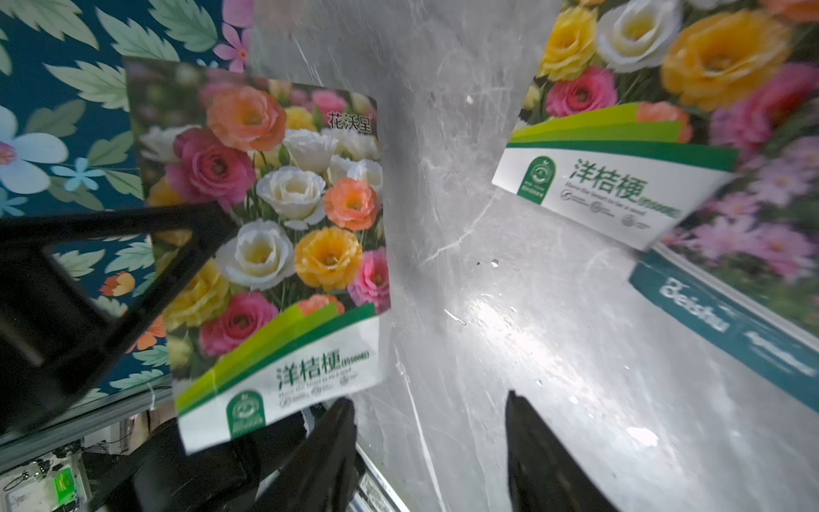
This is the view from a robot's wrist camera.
| forward reach from the fingertips to the multicolour-bloom seed packet at (275, 249) | 71 mm. |
| the multicolour-bloom seed packet at (275, 249) left-right relation to gripper | Left. |
| EE-frame vertical error the multicolour-bloom seed packet at (275, 249) | 22 mm up. |
